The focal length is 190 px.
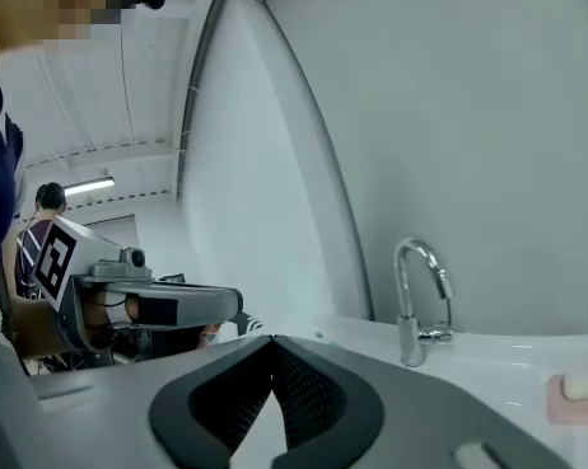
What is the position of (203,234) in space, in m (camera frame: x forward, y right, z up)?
(2.305, -1.165, 0.009)

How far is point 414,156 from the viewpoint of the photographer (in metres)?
0.468

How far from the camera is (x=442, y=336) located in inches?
10.87

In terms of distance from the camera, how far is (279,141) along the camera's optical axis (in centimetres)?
65.5

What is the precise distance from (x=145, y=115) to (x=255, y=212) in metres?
2.172

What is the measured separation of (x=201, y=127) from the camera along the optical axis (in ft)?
5.193

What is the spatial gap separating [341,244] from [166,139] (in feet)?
9.593

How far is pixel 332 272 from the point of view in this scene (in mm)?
592

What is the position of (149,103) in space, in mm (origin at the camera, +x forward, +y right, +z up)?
(1573, -1560, 1497)

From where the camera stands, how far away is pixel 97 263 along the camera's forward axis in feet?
0.366

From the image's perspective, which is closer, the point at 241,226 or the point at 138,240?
the point at 241,226

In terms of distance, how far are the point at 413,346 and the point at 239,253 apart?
1.095 m

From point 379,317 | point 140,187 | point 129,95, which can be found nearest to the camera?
point 379,317

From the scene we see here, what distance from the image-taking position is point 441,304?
1.493 feet

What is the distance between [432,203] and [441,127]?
0.645 feet

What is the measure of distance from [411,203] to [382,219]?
103 millimetres

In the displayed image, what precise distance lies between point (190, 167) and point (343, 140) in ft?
8.022

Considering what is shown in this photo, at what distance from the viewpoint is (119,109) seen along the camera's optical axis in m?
1.427

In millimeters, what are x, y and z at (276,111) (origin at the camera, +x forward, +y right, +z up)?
(631, -55, 446)

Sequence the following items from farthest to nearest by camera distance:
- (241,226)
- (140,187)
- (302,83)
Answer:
(140,187)
(241,226)
(302,83)

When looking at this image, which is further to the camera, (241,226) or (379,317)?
(241,226)

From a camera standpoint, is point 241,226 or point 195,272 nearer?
point 241,226

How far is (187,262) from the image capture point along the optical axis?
390.6 centimetres
